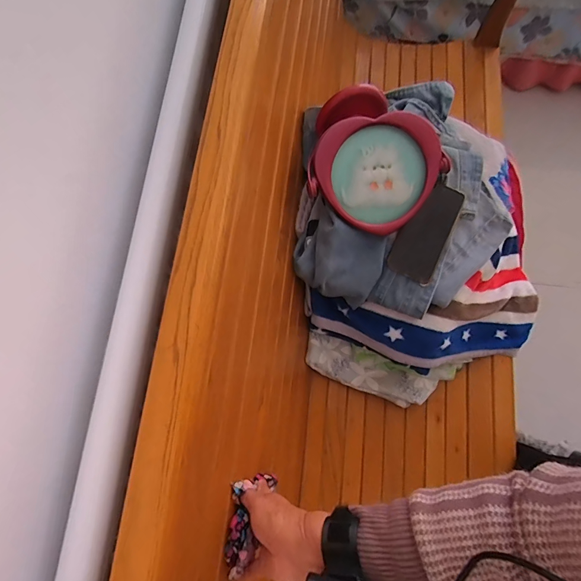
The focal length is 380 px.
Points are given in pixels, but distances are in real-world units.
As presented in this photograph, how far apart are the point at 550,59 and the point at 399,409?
1377mm

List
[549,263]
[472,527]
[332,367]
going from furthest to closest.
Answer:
[549,263]
[332,367]
[472,527]

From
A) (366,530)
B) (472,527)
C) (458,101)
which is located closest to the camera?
(472,527)

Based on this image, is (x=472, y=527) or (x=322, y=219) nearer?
(x=472, y=527)

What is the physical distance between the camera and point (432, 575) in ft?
1.04

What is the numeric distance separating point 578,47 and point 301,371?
147.8cm

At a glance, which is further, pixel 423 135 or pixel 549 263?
pixel 549 263

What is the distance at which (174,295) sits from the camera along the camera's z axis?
37.3 cm

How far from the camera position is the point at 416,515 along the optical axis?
339mm

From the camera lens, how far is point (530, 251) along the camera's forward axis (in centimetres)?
145.1

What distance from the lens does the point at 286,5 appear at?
543 mm

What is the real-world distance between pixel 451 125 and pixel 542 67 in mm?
1020

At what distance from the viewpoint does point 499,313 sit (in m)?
0.78

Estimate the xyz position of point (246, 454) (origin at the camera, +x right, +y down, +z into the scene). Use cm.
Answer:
(-5.8, 21.7, 49.8)

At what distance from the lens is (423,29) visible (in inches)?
45.98

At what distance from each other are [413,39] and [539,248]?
34.57 inches

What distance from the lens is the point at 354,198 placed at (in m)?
0.59

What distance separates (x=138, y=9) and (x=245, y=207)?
13.46 inches

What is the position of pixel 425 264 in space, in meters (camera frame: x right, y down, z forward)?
(0.223, -0.043, 0.620)

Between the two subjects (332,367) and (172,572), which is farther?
(332,367)

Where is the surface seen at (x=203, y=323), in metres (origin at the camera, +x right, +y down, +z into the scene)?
(-0.086, 0.033, 0.373)

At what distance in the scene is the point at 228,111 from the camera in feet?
1.40

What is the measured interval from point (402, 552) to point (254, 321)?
291 mm
